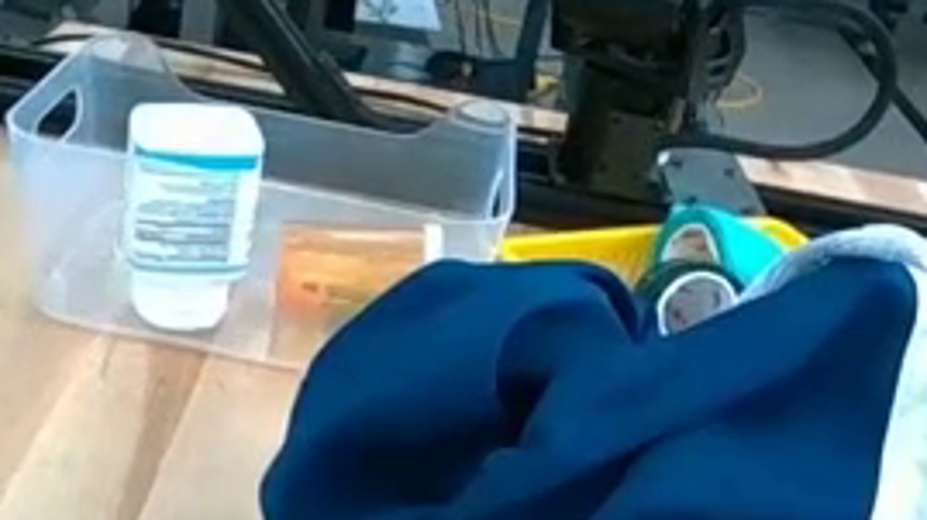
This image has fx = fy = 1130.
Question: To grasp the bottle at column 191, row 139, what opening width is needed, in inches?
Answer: Somewhere near 1.9in.

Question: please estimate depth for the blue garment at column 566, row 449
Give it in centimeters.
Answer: About 22.3cm from the camera.

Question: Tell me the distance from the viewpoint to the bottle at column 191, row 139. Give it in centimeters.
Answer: It's 41.5cm away.

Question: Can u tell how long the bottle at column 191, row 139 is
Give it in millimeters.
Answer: I'd put the bottle at column 191, row 139 at 88mm.

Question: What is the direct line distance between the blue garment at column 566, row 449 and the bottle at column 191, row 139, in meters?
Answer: About 0.240m.

